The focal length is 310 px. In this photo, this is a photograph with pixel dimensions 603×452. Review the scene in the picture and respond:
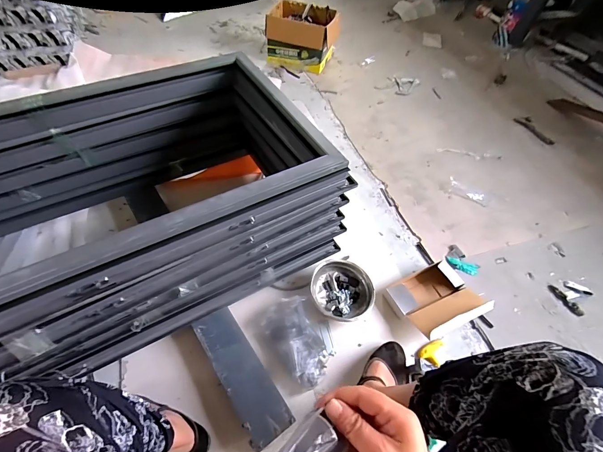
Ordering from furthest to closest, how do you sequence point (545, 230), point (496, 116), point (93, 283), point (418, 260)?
point (496, 116) > point (545, 230) > point (418, 260) > point (93, 283)

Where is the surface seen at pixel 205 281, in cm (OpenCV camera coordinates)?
(-21.6, 12.4, 67.8)

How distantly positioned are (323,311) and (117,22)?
2.18 meters

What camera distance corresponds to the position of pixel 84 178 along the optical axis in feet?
2.94

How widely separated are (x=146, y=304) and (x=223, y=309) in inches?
8.14

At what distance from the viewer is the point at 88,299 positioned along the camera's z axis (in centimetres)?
49.0

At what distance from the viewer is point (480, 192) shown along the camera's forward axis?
1237mm

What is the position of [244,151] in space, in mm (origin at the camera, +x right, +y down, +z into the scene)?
(-216, -278, 1129)

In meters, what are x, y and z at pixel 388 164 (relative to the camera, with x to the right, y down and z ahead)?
(0.367, -0.265, 1.326)

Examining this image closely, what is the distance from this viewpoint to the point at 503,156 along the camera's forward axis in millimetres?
1422

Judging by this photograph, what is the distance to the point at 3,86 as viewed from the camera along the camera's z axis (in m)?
1.29

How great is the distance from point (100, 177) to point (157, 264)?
0.57 metres

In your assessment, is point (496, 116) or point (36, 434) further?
point (496, 116)

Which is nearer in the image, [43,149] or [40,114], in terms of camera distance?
[40,114]

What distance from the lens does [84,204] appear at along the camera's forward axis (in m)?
0.97

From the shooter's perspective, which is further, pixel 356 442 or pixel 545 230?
pixel 545 230

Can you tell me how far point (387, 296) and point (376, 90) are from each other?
1.18 m

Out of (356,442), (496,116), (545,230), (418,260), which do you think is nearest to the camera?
(356,442)

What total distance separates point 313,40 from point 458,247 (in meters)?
1.22

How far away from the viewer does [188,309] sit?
73.5 cm

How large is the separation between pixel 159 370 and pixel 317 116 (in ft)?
4.04

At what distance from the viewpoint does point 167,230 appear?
516mm

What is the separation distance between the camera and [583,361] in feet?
1.29
